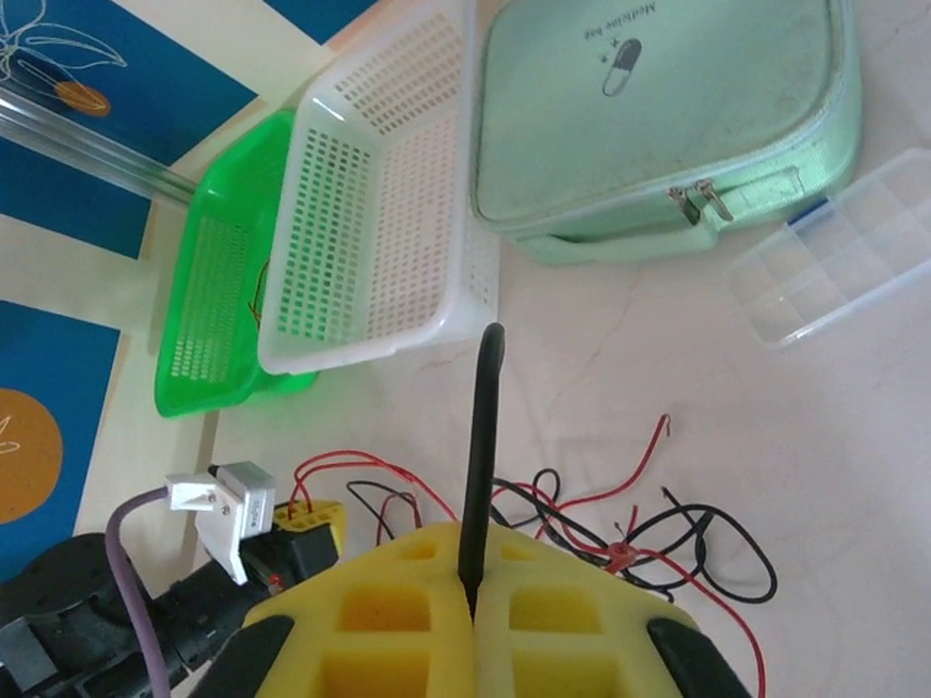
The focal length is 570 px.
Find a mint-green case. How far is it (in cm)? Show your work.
Location: (648, 127)
Opposite edges: (476, 132), (858, 132)
Apparent span = 858 - 476 = 382 px
Actual span ~ 25.9 cm
Depth = focal length * actual span / apparent span = 570 * 25.9 / 382 = 38.6 cm
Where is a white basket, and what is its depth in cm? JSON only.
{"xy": [383, 268], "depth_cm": 63.5}
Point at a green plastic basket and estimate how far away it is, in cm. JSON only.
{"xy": [208, 370], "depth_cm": 78.5}
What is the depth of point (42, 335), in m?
0.726
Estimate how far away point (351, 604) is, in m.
0.070
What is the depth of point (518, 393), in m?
0.481
